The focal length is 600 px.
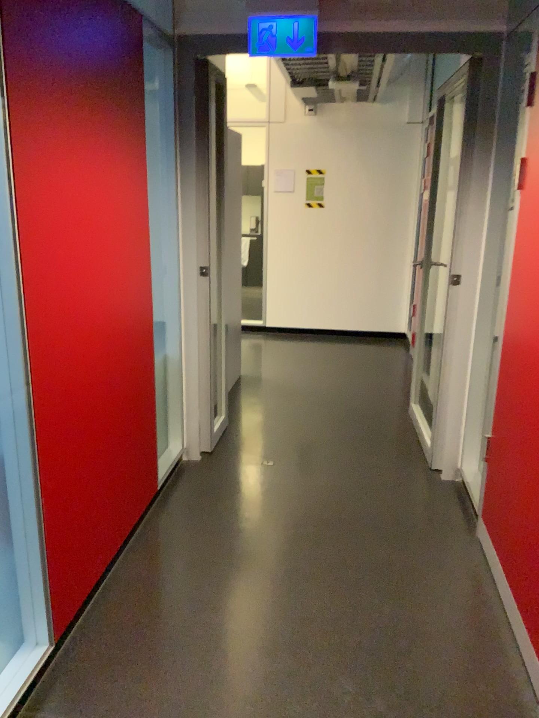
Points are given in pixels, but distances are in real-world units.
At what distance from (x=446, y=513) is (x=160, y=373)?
5.00 feet

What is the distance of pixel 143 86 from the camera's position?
2596mm

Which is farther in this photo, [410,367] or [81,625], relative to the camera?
[410,367]

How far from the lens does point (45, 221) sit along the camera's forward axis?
1.70 metres

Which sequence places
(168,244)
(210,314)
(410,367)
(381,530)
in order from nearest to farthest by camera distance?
(381,530)
(168,244)
(210,314)
(410,367)

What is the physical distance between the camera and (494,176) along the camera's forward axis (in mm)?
2803

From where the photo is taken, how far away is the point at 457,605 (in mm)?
2229

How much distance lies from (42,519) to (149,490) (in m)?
1.02

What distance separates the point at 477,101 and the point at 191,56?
139cm

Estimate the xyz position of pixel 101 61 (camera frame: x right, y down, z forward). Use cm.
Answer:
(-57, -98, 203)

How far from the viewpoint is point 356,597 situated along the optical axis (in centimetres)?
227

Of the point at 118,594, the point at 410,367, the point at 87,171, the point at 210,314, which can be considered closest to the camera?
the point at 87,171

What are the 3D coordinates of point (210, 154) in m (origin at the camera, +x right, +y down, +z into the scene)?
(-0.30, -1.03, 3.15)

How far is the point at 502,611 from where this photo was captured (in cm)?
215

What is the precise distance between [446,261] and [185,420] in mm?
1593

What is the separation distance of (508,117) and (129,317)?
75.1 inches

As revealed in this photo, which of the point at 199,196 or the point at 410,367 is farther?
the point at 410,367

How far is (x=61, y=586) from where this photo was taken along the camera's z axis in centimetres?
194

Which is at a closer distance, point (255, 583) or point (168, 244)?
point (255, 583)

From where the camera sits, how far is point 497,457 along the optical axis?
2406mm

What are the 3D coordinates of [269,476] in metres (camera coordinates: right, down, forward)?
(0.01, 0.68, 3.23)

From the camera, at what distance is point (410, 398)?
414 centimetres

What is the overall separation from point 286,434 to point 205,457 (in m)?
0.59
